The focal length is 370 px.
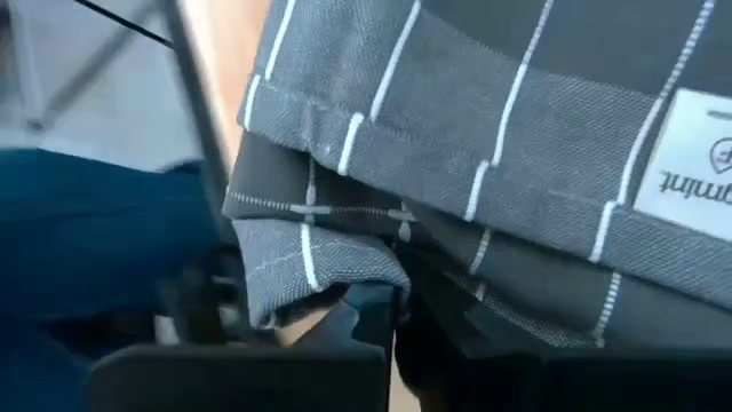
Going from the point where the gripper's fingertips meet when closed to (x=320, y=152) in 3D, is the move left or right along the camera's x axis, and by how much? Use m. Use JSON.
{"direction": "left", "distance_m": 0.022}

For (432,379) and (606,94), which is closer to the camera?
(432,379)

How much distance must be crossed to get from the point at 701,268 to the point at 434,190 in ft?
0.228

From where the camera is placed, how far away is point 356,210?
0.109m

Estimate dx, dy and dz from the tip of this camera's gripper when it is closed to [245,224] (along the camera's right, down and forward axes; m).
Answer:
(-0.045, -0.013, 0.001)

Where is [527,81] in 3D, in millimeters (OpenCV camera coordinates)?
(50, -38, 114)

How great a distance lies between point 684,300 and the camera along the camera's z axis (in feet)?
0.310

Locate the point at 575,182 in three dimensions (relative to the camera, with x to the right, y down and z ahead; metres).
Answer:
(0.061, -0.007, 0.107)

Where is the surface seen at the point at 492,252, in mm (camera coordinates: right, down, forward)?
(36, 13, 105)

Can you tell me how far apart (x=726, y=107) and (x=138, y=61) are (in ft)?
6.053

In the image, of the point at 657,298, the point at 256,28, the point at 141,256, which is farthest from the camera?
the point at 141,256

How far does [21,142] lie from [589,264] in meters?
2.756

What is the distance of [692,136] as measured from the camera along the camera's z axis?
102 mm

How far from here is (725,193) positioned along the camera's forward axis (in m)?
0.097

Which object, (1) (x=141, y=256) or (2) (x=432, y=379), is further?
(1) (x=141, y=256)

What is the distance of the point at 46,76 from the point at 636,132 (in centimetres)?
258.3

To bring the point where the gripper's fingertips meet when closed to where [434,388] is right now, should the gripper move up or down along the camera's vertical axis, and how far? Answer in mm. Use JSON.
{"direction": "down", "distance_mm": 20}

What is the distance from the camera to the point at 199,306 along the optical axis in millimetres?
157

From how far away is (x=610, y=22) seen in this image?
4.33 inches

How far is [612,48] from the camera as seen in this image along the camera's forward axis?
0.110 metres

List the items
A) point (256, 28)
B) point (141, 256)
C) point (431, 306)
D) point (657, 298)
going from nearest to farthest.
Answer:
point (431, 306) < point (657, 298) < point (256, 28) < point (141, 256)

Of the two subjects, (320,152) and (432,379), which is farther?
(320,152)

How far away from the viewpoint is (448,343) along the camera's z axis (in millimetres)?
66

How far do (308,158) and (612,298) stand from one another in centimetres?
9.0

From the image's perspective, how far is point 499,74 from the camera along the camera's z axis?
11.4 centimetres

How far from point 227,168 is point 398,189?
4.75 inches

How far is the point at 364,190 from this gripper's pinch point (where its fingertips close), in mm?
25
